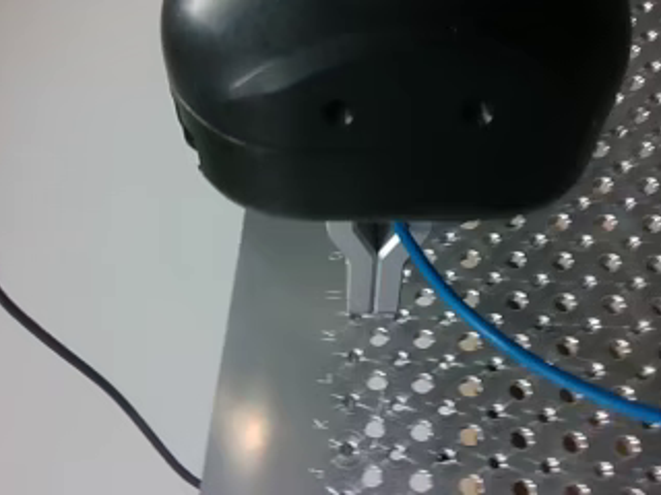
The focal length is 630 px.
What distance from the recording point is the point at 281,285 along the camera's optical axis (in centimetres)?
29.9

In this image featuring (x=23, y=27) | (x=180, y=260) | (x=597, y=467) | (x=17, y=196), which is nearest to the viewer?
(x=597, y=467)

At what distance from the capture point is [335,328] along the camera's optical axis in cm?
28.6

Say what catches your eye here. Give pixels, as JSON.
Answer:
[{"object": "blue cable", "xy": [521, 361]}]

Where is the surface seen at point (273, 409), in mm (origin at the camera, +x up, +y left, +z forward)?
(-71, 25, 274)

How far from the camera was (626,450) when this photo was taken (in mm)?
247

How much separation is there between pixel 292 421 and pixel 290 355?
0.097 ft

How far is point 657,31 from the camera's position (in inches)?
13.01

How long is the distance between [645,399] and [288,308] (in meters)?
0.156

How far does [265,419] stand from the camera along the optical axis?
27.3 cm

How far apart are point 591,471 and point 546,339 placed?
0.181 ft

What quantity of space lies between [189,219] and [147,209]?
2.6 cm

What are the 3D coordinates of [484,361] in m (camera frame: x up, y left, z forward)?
(-0.050, -0.066, 0.270)

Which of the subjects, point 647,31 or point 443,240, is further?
point 647,31

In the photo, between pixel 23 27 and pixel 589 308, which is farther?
pixel 23 27

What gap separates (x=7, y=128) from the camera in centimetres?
38.5

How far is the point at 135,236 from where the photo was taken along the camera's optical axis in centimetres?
33.9

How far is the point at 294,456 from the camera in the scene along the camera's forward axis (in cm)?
26.4
